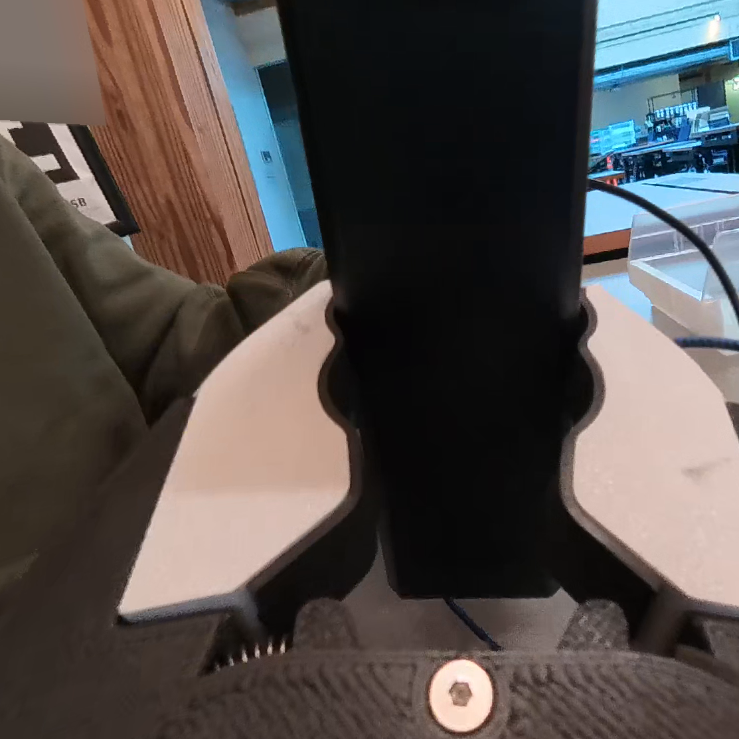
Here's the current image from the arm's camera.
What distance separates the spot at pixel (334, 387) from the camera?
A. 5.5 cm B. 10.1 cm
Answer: B
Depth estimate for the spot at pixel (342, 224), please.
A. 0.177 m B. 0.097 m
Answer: B
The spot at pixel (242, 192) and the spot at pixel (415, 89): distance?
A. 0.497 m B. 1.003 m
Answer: B
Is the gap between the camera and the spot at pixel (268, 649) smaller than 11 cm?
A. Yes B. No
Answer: A
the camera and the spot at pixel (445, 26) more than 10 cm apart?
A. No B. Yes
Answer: A
